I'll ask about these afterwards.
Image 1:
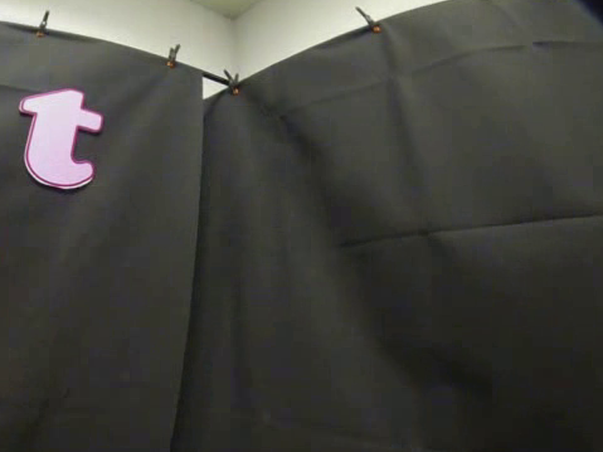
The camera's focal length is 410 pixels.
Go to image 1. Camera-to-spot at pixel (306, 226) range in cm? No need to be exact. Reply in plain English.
About 80 cm.

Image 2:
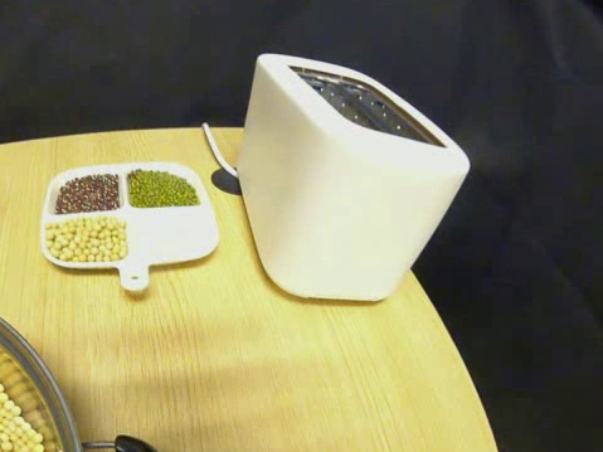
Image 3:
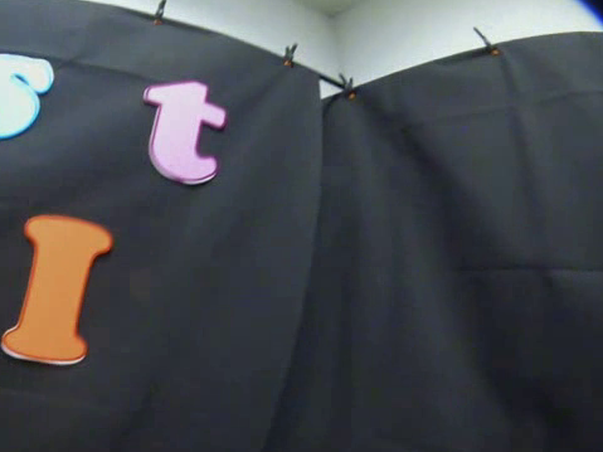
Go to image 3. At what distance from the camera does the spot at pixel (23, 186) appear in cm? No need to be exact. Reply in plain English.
57 cm from the camera.

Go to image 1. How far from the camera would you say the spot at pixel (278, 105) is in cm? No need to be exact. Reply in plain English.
Maybe 98 cm.

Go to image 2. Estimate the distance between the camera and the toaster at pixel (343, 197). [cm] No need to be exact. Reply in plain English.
Its depth is about 25 cm.

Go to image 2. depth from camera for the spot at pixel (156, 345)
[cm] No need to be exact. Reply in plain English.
I'd estimate 25 cm.

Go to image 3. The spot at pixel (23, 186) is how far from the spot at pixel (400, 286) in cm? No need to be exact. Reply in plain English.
It comes to 74 cm.

